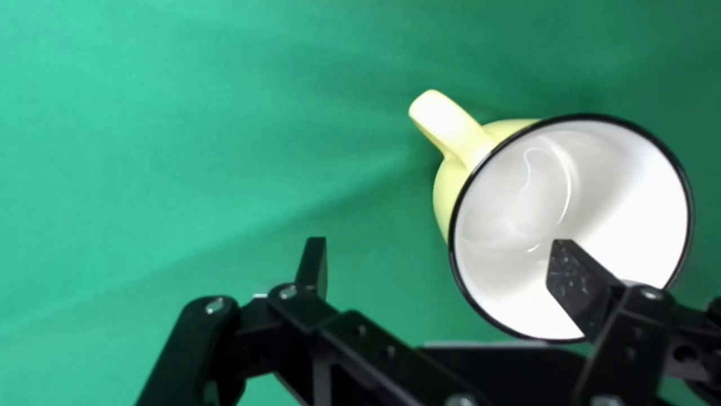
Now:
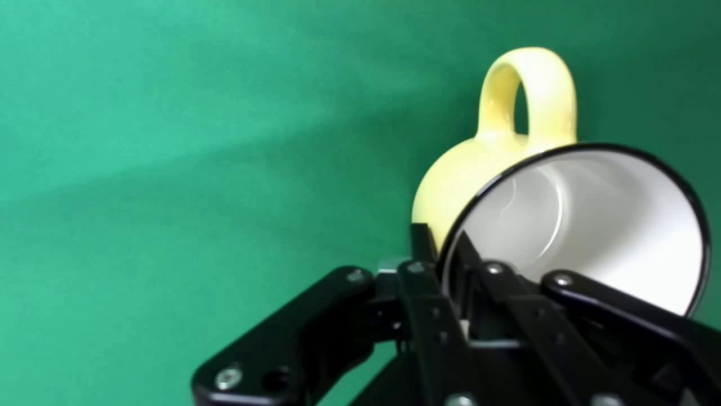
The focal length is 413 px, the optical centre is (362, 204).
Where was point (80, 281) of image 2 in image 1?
hidden
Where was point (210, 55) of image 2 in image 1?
[279, 137]
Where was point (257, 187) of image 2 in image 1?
[333, 240]
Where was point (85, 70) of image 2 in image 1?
[180, 167]
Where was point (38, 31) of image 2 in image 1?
[139, 142]
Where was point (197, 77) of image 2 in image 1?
[270, 157]
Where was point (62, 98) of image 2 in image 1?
[165, 192]
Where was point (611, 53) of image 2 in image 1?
[643, 72]
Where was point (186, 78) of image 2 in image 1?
[261, 160]
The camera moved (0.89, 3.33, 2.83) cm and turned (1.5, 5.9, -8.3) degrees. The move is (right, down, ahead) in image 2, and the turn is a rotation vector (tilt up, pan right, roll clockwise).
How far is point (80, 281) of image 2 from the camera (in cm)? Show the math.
Same point in image 1: hidden, so can't triangulate
Depth by eye ≈ 23.2 cm
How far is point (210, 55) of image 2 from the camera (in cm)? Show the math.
Same point in image 1: (279, 137)
Lens distortion: small
Corrected for the turn = (279, 137) rotated by (-1.5, -5.9, 8.3) degrees = (244, 132)
Parallax in y = 132 - 55 = 77 px
Pixels from centre = 132 - 204 = -72 px
Depth = (focal length · move down - pixels from centre · move ahead) / parallax = (413 · 3.33 - (-72) · 2.83) / 77 = (1375.29 - (-203.76)) / 77 = 1579.05 / 77 = 20.5 cm
